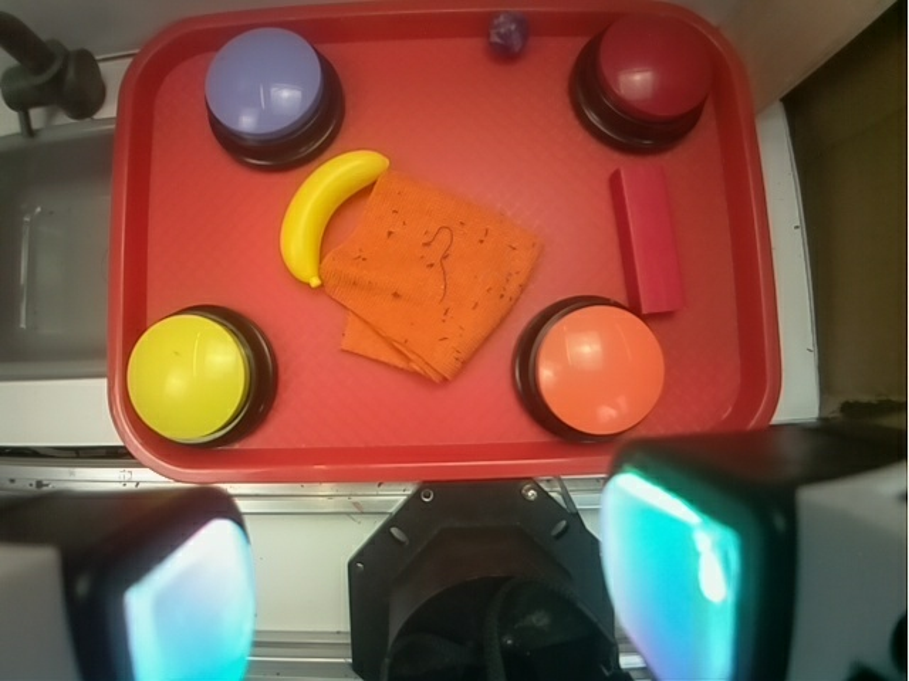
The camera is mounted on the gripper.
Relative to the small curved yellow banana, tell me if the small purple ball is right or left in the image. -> Right
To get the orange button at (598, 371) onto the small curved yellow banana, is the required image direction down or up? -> Up
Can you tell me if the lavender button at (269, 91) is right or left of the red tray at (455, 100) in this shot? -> Left
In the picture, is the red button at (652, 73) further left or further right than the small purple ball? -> Right
